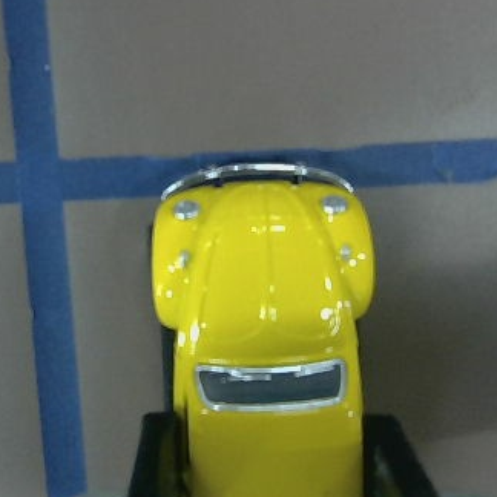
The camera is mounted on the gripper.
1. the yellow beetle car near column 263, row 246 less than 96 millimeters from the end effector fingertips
Yep.
